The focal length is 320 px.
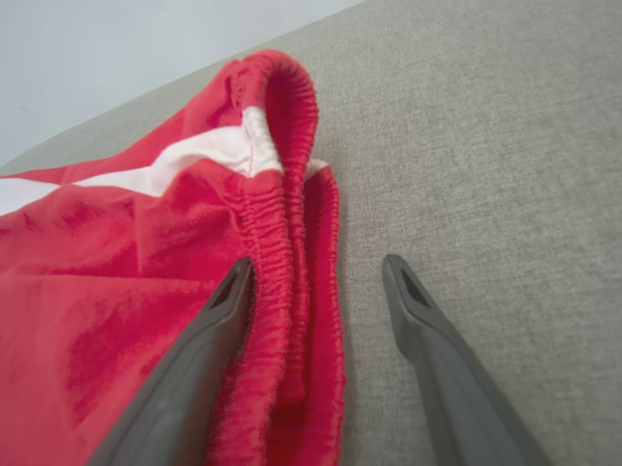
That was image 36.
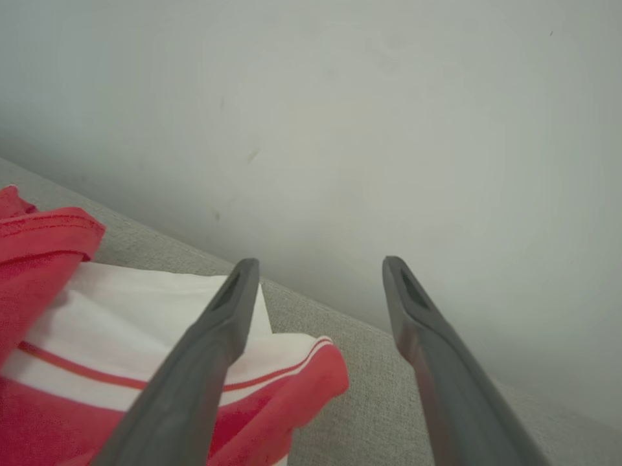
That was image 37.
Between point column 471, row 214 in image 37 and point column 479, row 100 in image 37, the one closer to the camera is point column 479, row 100 in image 37.
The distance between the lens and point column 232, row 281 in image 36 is 9.8 cm.
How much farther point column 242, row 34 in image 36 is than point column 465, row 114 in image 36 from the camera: 37.3 cm.
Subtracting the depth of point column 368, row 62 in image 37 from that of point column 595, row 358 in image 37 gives 6.6 cm.
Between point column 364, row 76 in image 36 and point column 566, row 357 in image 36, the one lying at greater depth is point column 364, row 76 in image 36.
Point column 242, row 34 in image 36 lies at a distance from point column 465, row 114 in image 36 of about 47.8 cm.
